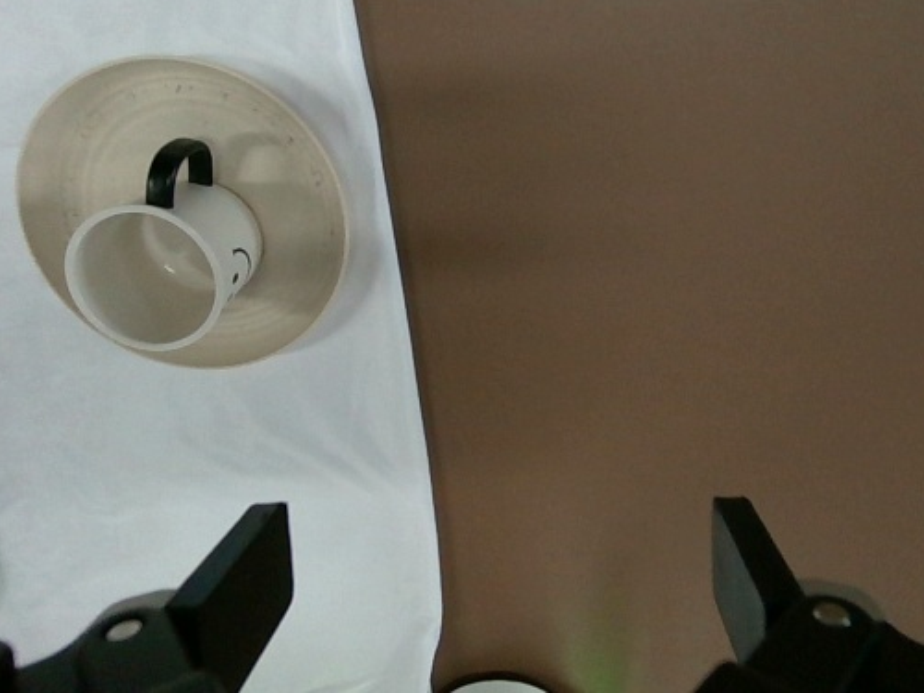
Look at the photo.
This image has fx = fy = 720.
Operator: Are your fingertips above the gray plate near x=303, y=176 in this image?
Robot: no
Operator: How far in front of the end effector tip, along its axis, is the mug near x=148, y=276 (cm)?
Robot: 34.8cm
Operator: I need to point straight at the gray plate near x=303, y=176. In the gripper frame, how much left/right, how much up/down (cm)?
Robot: 15.8cm left and 7.3cm up
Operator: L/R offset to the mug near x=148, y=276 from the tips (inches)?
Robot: 10.7in left
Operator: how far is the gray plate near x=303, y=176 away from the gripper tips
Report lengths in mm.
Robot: 390mm
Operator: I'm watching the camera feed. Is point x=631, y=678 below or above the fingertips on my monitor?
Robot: below
